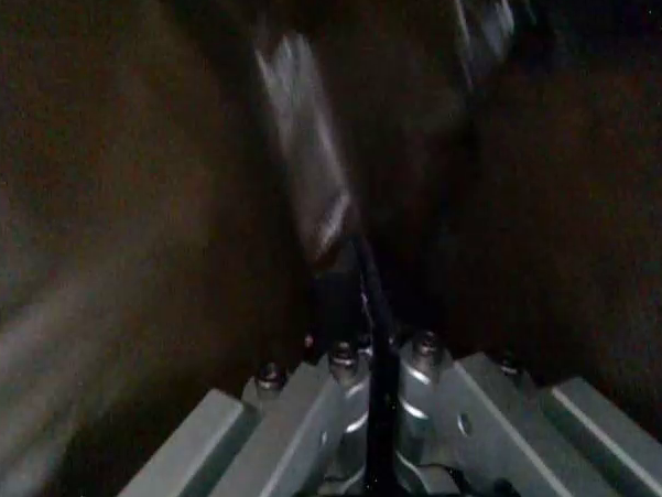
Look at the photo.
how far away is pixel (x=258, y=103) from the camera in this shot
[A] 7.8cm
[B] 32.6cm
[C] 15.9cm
[C] 15.9cm
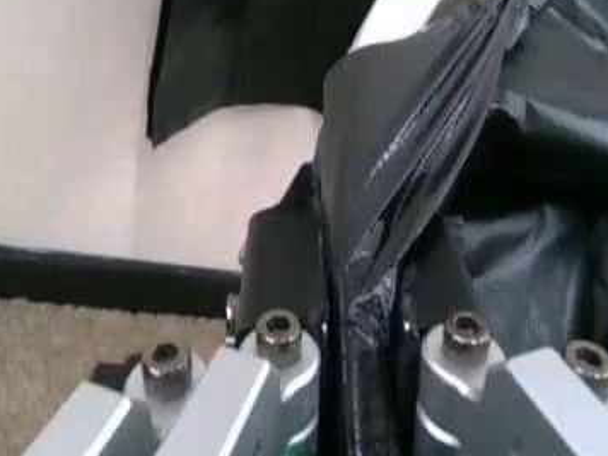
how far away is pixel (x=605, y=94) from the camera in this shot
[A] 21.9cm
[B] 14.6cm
[B] 14.6cm
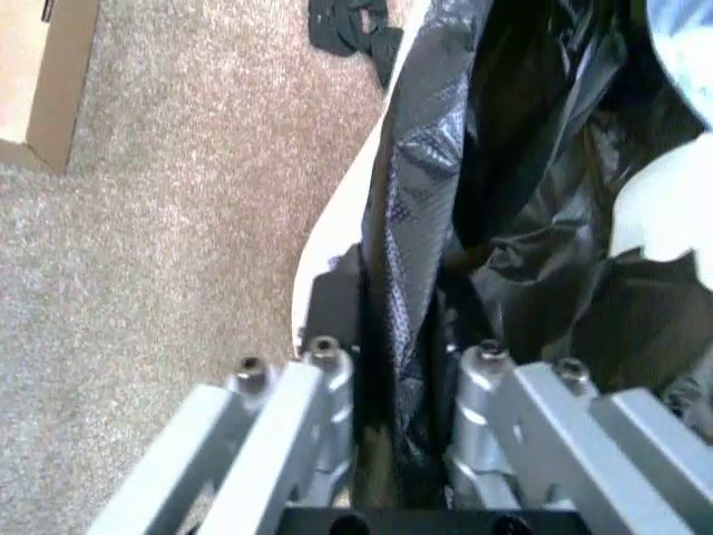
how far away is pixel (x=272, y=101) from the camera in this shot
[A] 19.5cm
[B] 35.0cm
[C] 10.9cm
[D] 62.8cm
[B] 35.0cm
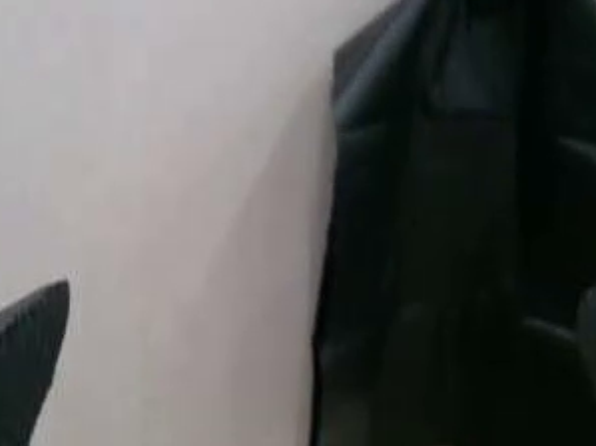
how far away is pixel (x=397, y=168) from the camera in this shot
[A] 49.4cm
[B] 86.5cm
[A] 49.4cm
